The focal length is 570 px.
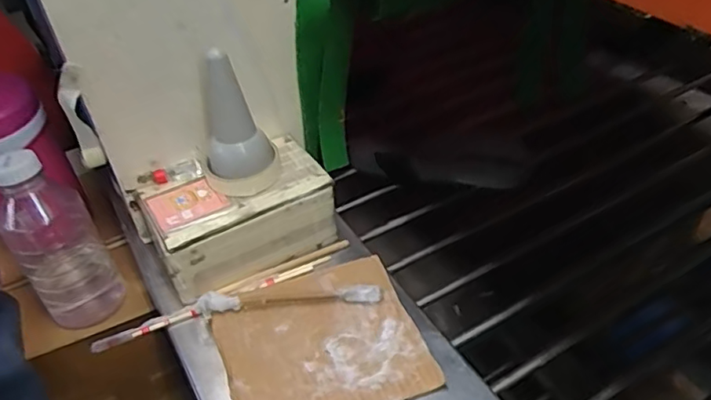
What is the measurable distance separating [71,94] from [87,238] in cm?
24.5

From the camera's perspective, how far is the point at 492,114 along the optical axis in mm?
964

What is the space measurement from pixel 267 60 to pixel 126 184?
21.2 cm

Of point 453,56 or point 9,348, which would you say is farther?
point 453,56

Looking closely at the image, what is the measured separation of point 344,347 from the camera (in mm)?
564

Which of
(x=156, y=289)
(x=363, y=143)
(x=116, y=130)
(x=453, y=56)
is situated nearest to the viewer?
(x=116, y=130)

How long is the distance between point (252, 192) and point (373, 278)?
16.4cm

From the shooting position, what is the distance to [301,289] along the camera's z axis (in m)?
0.618

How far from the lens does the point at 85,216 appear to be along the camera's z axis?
0.699 metres

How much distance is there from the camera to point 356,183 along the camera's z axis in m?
0.838

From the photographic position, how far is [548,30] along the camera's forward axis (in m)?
1.048

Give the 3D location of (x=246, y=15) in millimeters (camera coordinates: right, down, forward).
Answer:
(-114, -194, 600)

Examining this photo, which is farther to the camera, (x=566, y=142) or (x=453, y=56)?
(x=453, y=56)

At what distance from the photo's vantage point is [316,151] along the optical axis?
75.5 centimetres

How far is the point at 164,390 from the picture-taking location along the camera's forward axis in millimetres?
835

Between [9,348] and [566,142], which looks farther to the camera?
[566,142]

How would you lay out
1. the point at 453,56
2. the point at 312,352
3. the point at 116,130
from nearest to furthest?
the point at 312,352 < the point at 116,130 < the point at 453,56

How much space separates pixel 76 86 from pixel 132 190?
0.141 metres

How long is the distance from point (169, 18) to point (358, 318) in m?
0.351

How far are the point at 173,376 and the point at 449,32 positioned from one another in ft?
2.374

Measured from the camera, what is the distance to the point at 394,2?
636 mm

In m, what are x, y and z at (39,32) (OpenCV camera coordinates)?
(-0.652, -0.346, 1.178)

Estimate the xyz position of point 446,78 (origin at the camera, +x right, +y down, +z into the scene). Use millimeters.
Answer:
(173, -230, 1081)
